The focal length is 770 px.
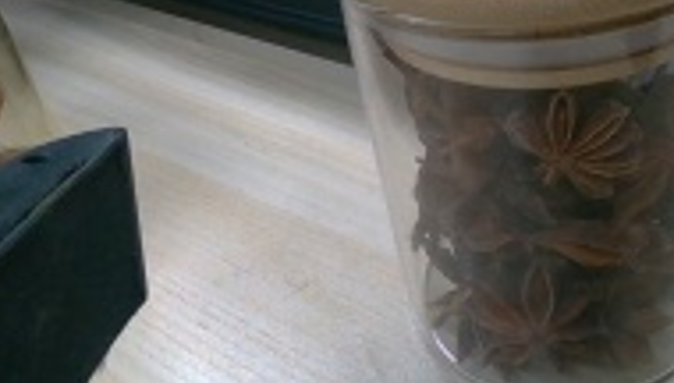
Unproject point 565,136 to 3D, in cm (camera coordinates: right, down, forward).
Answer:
(3.6, -0.9, 11.7)

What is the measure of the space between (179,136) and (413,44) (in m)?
0.149

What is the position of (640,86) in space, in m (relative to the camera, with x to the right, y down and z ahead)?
(0.046, -0.016, 0.113)

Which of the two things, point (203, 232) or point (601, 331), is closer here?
point (601, 331)

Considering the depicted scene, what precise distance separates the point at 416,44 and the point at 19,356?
6.8 centimetres

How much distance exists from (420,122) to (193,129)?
139mm

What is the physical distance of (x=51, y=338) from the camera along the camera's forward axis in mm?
80

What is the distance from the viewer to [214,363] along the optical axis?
7.17 inches

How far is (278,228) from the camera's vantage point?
0.210 metres

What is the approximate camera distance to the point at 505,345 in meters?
0.151

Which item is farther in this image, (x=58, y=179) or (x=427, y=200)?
(x=427, y=200)

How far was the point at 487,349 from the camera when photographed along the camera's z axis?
0.154m

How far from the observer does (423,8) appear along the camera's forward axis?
4.28 inches

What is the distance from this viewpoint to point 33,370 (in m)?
0.078

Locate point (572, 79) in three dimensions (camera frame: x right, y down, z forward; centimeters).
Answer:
(3.5, -1.7, 11.1)

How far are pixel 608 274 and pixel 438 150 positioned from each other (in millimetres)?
38

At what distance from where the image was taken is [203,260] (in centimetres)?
20.9

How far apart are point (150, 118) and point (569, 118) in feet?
0.582

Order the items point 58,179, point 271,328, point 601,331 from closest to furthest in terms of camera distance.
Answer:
1. point 58,179
2. point 601,331
3. point 271,328

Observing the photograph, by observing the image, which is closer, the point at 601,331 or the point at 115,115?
the point at 601,331

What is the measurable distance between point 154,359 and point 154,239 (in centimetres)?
4.3

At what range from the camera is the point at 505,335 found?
0.488 feet

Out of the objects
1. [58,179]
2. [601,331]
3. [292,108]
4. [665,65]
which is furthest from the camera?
[292,108]
